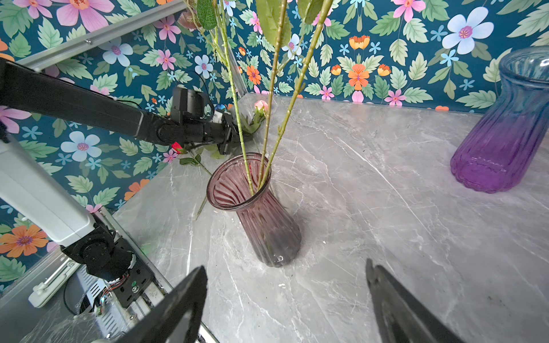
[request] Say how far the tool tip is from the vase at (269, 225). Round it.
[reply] Close to 9 in.
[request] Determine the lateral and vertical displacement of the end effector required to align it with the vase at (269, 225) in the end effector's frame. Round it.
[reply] Move the gripper 1 in to the left and 5 in down.
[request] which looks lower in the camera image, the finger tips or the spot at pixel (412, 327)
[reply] The spot at pixel (412, 327) is lower in the camera image.
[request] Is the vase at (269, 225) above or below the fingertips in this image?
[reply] The vase at (269, 225) appears above the fingertips in the image.
